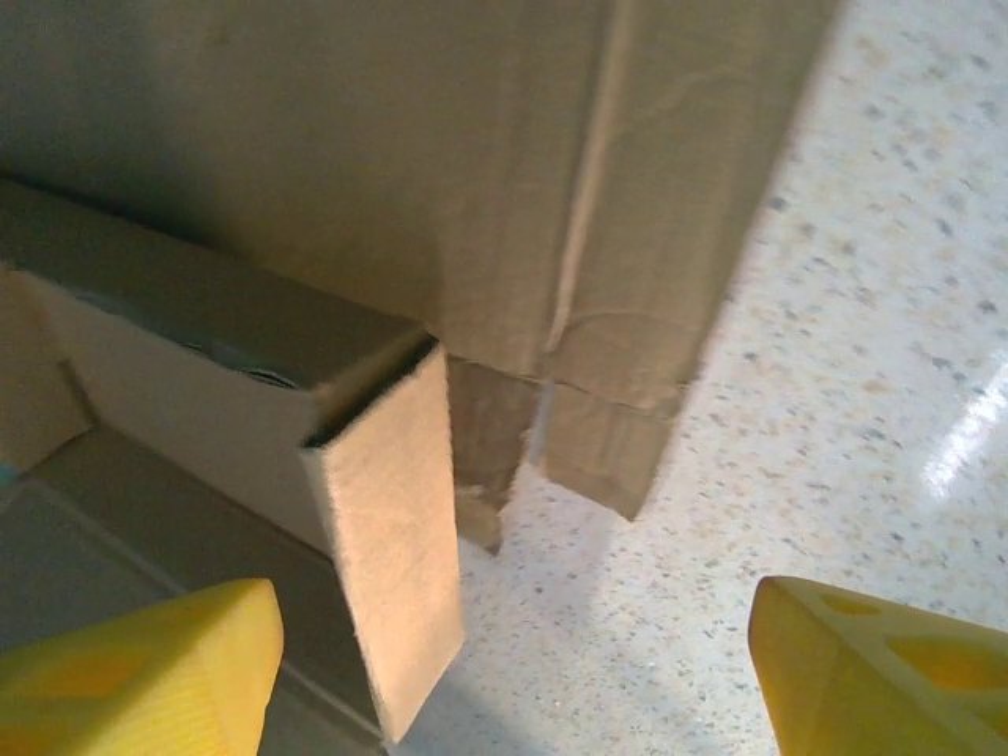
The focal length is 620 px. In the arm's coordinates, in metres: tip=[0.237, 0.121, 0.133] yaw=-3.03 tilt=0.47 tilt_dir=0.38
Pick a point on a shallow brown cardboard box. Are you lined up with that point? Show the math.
Shallow brown cardboard box: pixel (529, 177)
Where the gripper would land: (689, 299)
Gap right in the picture ≈ -0.051 m
Gap up in the picture ≈ 0.032 m
Picture right, in the arm's axes = (cos(yaw), sin(yaw)) = (cos(-3.03), sin(-3.03)) = (-0.994, -0.111)
Picture up, in the arm's axes = (-sin(yaw), cos(yaw)) = (0.111, -0.994)
Move = gap right × picture right + gap up × picture up = -0.051 × (-0.994, -0.111) + 0.032 × (0.111, -0.994) = (0.054, -0.026) m
Target = tip + move = (0.237, 0.121) + (0.054, -0.026) = (0.291, 0.095) m
Distance to move = √(0.054² + (-0.026)²) = 0.060 m
Lined up (within 0.02 m)? 0.060 ≥ 0.02, so no
